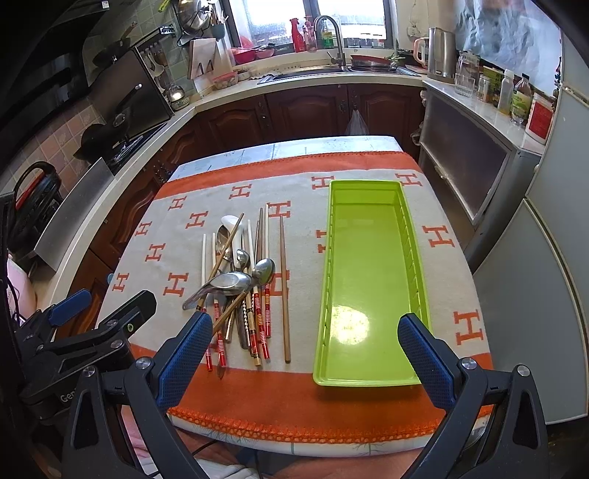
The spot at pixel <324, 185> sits 42.6 cm from the camera.
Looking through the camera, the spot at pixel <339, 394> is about 21.2 cm away.
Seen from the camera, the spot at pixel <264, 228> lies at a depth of 37.9 cm.
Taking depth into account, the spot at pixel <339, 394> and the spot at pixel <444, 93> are 95.3 cm apart.
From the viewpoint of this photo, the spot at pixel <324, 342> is 23.9 cm away.
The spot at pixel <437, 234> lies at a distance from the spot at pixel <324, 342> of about 24.5 cm.
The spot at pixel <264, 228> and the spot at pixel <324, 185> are 14.6 cm apart.
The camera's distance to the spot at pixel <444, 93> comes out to 55.4 cm.
